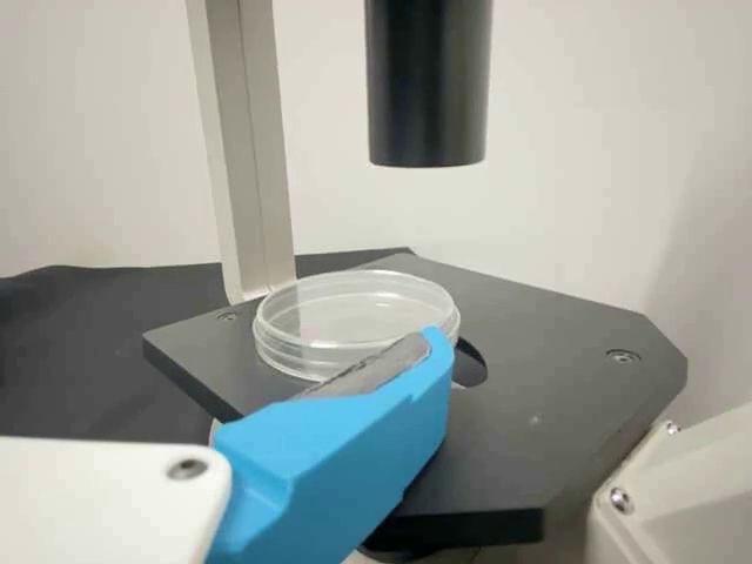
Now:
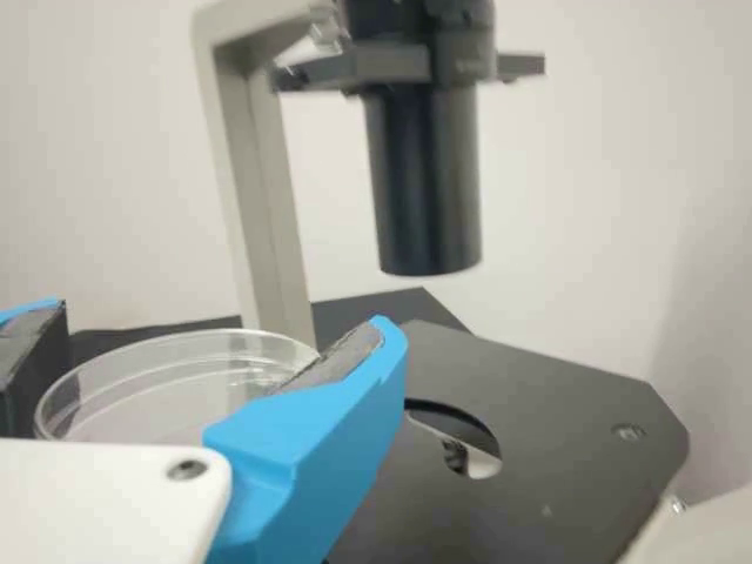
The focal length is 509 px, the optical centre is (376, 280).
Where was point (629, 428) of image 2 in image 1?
[624, 353]
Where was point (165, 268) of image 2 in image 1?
[141, 207]
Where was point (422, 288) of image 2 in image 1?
[406, 247]
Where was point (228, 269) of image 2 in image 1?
[208, 214]
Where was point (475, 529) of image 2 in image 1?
[461, 434]
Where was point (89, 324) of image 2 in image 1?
[59, 261]
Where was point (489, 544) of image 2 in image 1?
[476, 447]
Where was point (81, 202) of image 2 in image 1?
[55, 130]
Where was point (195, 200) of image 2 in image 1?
[177, 138]
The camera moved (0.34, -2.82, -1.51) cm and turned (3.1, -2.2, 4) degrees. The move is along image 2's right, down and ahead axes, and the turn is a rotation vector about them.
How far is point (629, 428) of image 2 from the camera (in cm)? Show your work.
In image 1: (624, 353)
Lens distortion: small
With the camera's turn undone = (624, 353) rotated by (-3.1, 2.2, -4) degrees = (657, 364)
Disparity in y = 364 - 428 = -64 px
Pixels from centre = 364 - 280 = 84 px
Depth = (focal length * move down - pixels from centre * move ahead) / disparity = (509 * (-2.82) - 84 * (-1.51)) / (-64) = (-1435.38 - (-126.84)) / (-64) = -1308.54 / (-64) = 20.4 cm
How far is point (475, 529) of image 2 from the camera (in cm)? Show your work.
In image 1: (461, 434)
Lens distortion: small
With the camera's turn undone = (461, 434) rotated by (-3.1, 2.2, -4) degrees = (495, 459)
Disparity in y = 459 - 529 = -70 px
Pixels from centre = 459 - 280 = 179 px
Depth = (focal length * move down - pixels from centre * move ahead) / disparity = (509 * (-2.82) - 179 * (-1.51)) / (-70) = (-1435.38 - (-270.29)) / (-70) = -1165.09 / (-70) = 16.6 cm
